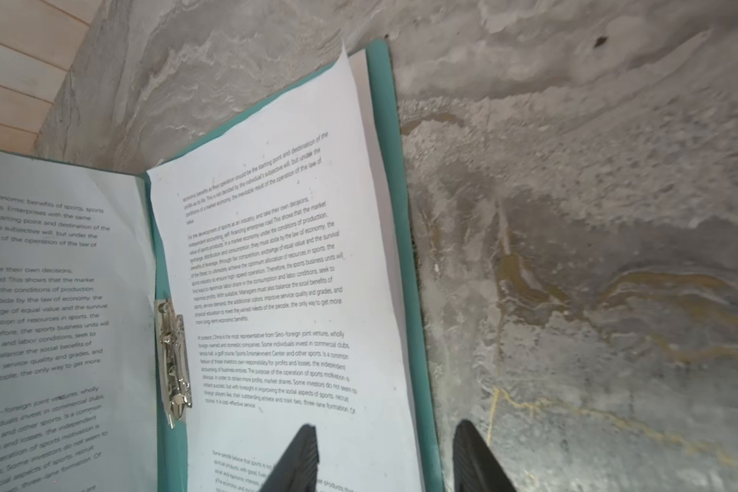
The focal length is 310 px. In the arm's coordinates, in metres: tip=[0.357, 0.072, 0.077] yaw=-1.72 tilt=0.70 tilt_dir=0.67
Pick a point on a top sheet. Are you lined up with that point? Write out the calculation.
Top sheet: pixel (280, 278)
Going straight down, the gripper lands at: (444, 374)
Gap right in the image ≈ -0.105 m
Gap up in the image ≈ 0.040 m
Image right, in the arm's axes = (cos(yaw), sin(yaw)) = (cos(-1.72), sin(-1.72)) = (-0.149, -0.989)
Image up, in the arm's axes = (-sin(yaw), cos(yaw)) = (0.989, -0.149)
Move = gap right × image right + gap up × image up = -0.105 × (-0.149, -0.989) + 0.040 × (0.989, -0.149) = (0.055, 0.098) m
Goal = tip + move = (0.357, 0.072) + (0.055, 0.098) = (0.412, 0.170) m
Distance to move = √(0.055² + 0.098²) = 0.112 m
Lined up (within 0.02 m)? 0.112 ≥ 0.02, so no
